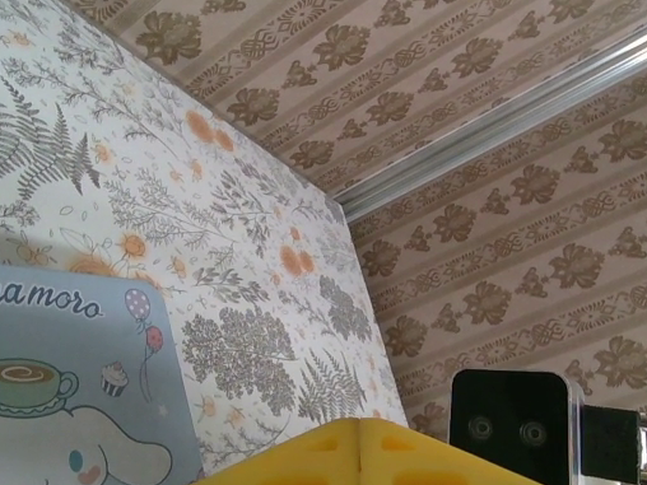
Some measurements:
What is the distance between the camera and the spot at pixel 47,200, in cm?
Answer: 34 cm
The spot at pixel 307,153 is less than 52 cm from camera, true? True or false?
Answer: false
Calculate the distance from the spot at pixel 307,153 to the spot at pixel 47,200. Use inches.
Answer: 18 in
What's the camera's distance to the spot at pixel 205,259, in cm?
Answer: 46 cm
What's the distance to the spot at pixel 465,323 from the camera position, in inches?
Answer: 29 in
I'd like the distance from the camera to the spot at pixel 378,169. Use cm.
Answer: 85 cm
